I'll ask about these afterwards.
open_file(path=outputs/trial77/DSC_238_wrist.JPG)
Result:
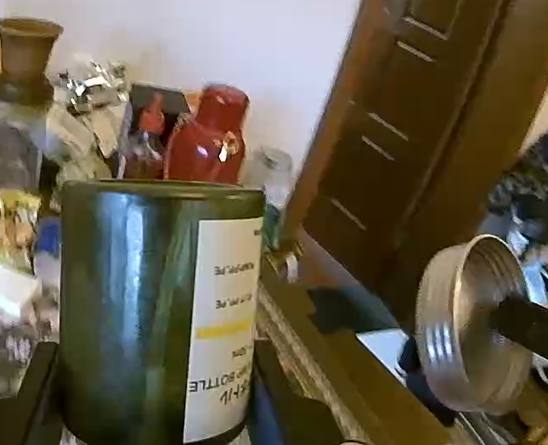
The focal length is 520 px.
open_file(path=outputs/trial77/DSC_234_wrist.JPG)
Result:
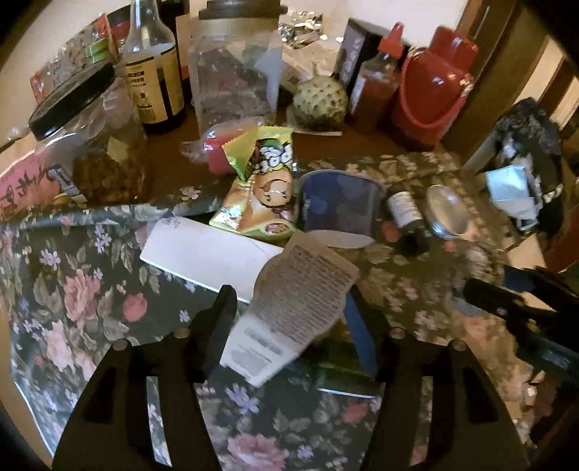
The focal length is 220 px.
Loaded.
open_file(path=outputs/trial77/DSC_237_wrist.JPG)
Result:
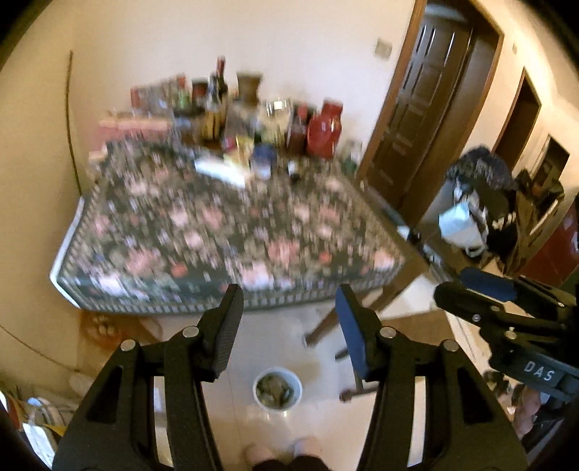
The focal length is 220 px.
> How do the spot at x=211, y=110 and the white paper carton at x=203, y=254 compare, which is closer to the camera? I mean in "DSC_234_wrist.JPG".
white paper carton at x=203, y=254
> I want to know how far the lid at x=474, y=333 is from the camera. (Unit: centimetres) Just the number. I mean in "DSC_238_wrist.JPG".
21
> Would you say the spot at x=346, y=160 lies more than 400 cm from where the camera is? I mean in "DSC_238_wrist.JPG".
nope
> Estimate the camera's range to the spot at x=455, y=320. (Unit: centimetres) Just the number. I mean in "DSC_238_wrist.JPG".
18
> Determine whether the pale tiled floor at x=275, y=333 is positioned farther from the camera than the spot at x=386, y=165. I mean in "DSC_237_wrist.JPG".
nope
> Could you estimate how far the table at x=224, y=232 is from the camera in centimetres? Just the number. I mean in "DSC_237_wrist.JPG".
41
